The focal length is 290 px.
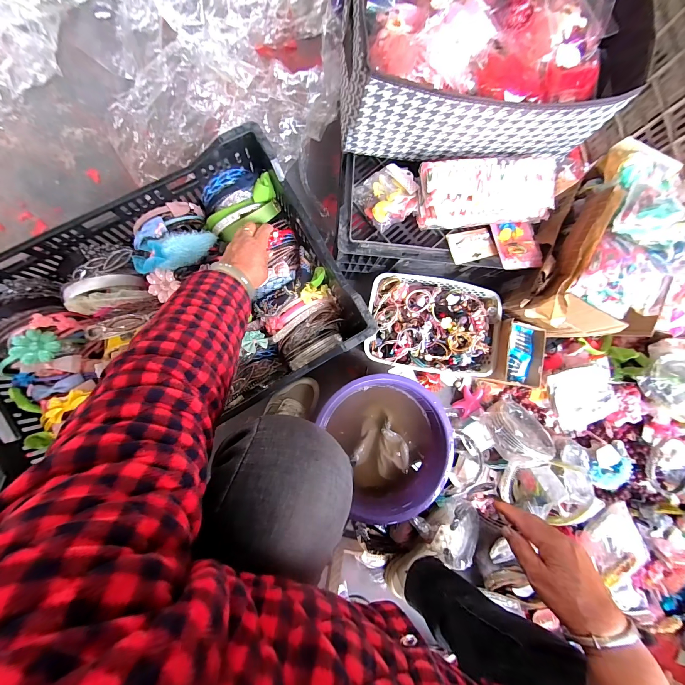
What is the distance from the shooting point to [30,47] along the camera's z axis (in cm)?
60.2

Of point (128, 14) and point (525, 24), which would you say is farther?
point (128, 14)

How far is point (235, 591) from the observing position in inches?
6.47

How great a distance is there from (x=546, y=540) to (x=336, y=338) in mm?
400

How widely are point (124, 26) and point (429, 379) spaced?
3.375ft

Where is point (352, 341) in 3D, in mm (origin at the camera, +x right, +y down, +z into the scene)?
(16, -1, 468)

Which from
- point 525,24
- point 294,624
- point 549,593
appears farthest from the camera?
point 525,24

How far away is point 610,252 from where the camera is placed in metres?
0.467

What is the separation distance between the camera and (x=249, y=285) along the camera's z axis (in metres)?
0.457

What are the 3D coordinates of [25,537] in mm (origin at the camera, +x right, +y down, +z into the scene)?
(-142, 87, 132)

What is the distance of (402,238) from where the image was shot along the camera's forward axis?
0.557 metres

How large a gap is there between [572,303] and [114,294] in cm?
78.4

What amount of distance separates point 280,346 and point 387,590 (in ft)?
1.976

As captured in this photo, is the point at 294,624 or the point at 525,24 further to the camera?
the point at 525,24

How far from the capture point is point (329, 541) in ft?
0.811

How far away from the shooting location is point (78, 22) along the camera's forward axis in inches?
24.50

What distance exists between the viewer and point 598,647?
26.0 cm

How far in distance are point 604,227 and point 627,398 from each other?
0.495 m

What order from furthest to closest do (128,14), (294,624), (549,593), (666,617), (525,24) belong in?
(666,617)
(128,14)
(525,24)
(549,593)
(294,624)

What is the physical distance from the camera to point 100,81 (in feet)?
2.211

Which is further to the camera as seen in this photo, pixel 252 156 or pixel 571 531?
pixel 571 531

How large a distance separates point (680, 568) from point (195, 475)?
109.9 centimetres

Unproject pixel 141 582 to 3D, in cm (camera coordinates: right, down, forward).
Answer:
(-9.0, 10.8, 13.2)
